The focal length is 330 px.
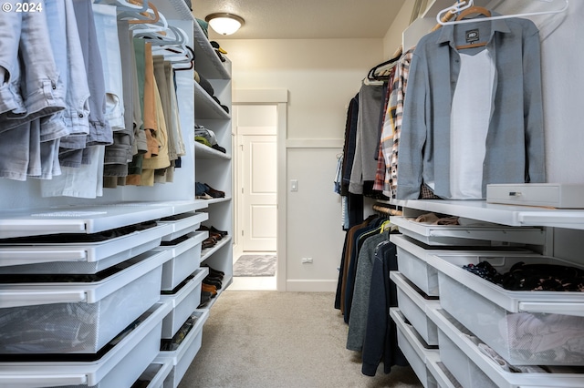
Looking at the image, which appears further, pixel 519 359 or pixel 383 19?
pixel 383 19

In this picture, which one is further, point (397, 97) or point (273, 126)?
point (273, 126)

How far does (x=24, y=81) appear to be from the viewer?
2.11 ft

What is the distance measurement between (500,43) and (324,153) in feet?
6.73

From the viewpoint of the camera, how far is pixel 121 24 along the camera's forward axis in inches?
44.9

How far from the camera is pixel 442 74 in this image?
1.29 meters

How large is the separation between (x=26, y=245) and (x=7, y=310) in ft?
0.53

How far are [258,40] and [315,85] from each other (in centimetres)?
71

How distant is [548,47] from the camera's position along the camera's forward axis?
1157 millimetres

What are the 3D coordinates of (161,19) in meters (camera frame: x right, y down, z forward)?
(-0.52, -0.70, 1.30)

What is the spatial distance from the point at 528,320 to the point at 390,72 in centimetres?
163

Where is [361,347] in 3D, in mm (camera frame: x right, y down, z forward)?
(385, 848, 1800)

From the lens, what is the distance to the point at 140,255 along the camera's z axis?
43.1 inches

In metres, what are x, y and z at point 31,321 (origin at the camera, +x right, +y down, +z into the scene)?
(-0.59, 0.29, 0.74)

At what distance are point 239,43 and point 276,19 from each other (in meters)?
0.56

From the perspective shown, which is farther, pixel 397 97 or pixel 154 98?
pixel 397 97

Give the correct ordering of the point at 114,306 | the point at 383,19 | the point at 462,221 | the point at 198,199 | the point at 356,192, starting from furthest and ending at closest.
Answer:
1. the point at 383,19
2. the point at 356,192
3. the point at 198,199
4. the point at 462,221
5. the point at 114,306

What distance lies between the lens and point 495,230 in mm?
1007

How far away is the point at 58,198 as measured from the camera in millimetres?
1266

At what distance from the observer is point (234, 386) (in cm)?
168

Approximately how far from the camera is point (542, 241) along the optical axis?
1.06 metres

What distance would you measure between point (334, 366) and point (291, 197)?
1.69 meters

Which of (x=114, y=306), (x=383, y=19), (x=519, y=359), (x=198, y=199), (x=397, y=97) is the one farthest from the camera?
(x=383, y=19)
